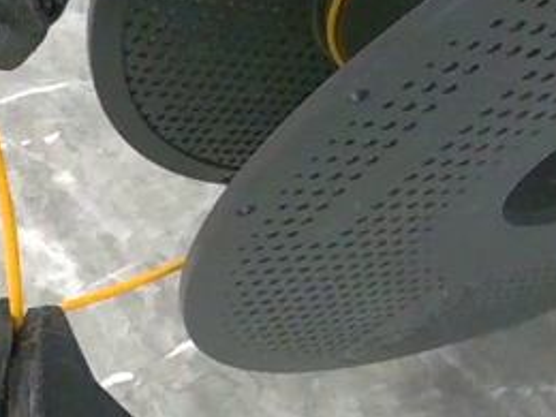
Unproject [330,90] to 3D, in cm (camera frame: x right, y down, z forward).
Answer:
(0.7, -1.7, 13.7)

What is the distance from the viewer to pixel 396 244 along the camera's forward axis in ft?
0.599

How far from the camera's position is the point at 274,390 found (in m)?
0.308

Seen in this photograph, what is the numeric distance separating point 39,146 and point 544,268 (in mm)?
206

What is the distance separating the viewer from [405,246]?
185 millimetres

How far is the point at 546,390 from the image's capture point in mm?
298

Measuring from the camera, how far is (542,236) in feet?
0.663

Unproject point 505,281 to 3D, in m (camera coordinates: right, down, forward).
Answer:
(0.048, 0.016, 0.219)

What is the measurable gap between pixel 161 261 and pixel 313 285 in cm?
15.0

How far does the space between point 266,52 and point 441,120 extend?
89 millimetres

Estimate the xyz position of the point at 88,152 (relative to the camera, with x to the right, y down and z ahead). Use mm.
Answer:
(-73, -21, 352)

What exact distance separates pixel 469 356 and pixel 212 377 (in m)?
0.080

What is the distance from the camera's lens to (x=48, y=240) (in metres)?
0.341

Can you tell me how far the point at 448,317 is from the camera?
23.2 centimetres

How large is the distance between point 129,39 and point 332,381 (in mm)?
144

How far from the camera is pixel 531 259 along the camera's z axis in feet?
0.697

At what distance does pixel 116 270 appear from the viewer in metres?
0.332

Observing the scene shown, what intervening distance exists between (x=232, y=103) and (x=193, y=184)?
0.101 m
